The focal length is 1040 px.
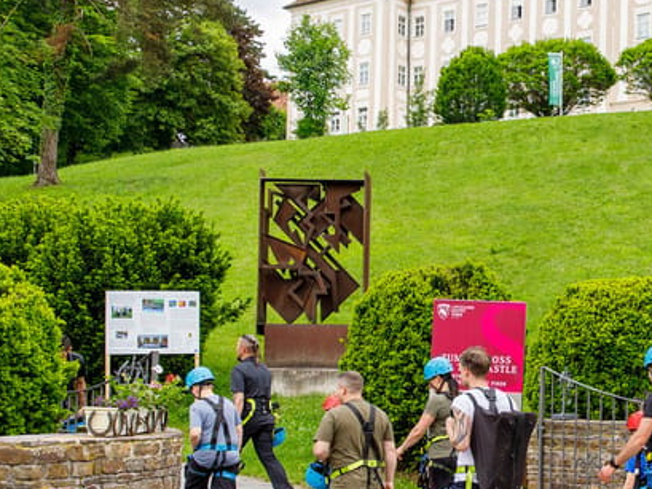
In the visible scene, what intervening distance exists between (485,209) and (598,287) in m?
18.5

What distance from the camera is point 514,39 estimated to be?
244 feet

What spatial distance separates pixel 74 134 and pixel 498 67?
76.6ft

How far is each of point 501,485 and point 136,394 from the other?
326 cm

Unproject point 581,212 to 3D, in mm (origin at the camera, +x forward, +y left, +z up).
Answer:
(28486, -7093, 882)

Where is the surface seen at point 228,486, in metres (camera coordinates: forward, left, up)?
(9.47, 0.85, -2.15)

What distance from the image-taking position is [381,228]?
29928 millimetres

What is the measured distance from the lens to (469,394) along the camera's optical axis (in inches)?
280

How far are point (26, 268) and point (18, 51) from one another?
68.1 ft

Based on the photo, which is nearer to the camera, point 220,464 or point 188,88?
point 220,464

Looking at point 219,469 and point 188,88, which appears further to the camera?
point 188,88

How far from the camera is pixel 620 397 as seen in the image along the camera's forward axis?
10.4m

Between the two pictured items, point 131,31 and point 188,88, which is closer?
point 131,31

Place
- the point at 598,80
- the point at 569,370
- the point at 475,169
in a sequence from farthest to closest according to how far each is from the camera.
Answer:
1. the point at 598,80
2. the point at 475,169
3. the point at 569,370

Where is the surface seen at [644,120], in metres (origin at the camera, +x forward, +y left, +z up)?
(37.49, -11.76, 4.58)

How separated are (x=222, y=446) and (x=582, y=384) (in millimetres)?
3599

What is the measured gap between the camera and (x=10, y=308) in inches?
288

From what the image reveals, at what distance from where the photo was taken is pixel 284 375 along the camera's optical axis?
1785 cm

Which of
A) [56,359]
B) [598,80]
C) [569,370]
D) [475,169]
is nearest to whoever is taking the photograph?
[56,359]

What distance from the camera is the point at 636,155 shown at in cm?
3351

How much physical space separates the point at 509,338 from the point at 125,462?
5.68 m

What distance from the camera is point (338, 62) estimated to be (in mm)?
61689

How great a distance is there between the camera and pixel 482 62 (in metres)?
58.1
